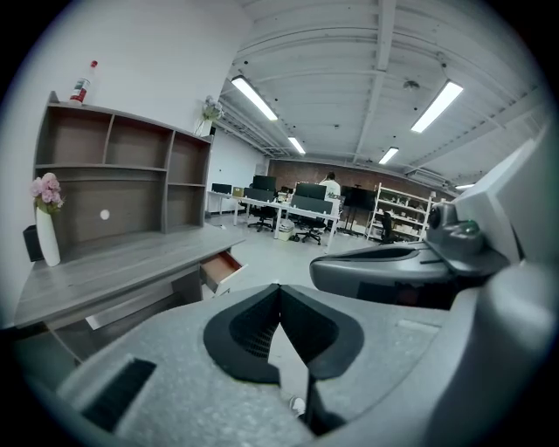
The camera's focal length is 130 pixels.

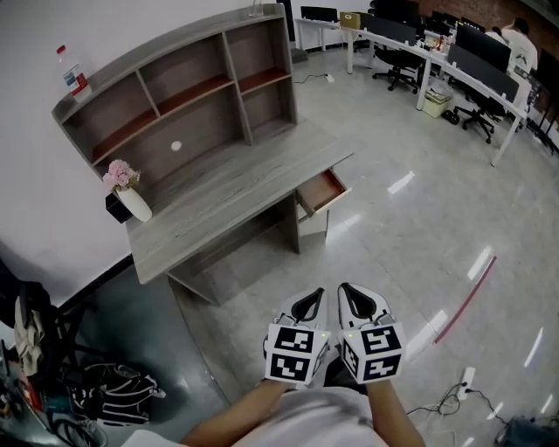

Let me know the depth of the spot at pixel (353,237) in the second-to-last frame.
14.5 feet.

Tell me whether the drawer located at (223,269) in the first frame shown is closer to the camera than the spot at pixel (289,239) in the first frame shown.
Yes.

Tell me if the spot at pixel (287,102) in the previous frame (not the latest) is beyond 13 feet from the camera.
No.

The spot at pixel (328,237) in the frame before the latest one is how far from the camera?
12.3 feet.

